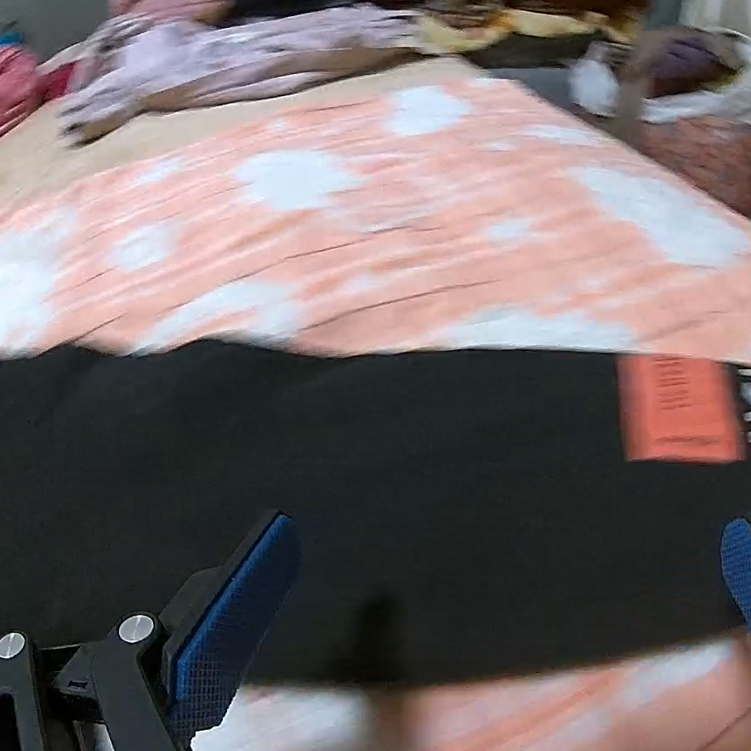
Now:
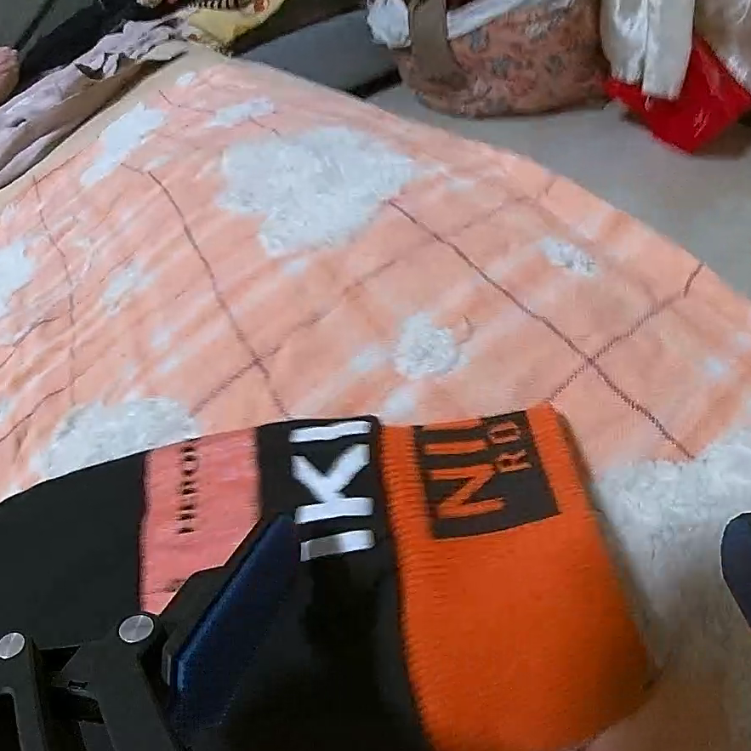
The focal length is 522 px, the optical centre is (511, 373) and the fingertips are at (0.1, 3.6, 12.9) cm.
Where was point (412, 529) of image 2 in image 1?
out of view
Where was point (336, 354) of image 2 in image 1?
[745, 338]
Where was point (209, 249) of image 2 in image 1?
[606, 236]
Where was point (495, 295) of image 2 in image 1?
out of view
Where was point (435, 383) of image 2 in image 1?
out of view
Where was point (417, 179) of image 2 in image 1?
out of view
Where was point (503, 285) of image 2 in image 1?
out of view
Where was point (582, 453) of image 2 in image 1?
out of view
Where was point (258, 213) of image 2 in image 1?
[638, 225]
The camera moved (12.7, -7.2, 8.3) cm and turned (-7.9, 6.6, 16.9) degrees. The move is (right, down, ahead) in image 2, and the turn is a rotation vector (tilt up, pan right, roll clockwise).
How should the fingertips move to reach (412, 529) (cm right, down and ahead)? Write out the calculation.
Same point in image 1: out of view, so can't triangulate
Depth ≈ 11.6 cm
Right of the camera ≈ -2.3 cm
Down from the camera ≈ 3.6 cm
From the fingertips = (right, down, depth) - fingertips = (-2.3, 3.6, 11.6) - (0.1, 3.6, 12.9) = (-2.4, 0.0, -1.3) cm
Would the fingertips close on that exact spot? maybe
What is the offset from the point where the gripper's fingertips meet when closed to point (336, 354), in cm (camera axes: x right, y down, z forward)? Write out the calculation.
Same point in image 1: (745, 338)
Lens distortion: too large to triangulate
Depth ≈ 15.7 cm
Right of the camera ≈ -5.5 cm
Down from the camera ≈ -0.6 cm
From the fingertips = (right, down, depth) - fingertips = (-5.5, -0.6, 15.7) - (0.1, 3.6, 12.9) = (-5.6, -4.2, 2.8) cm
Would the fingertips close on that exact spot? no
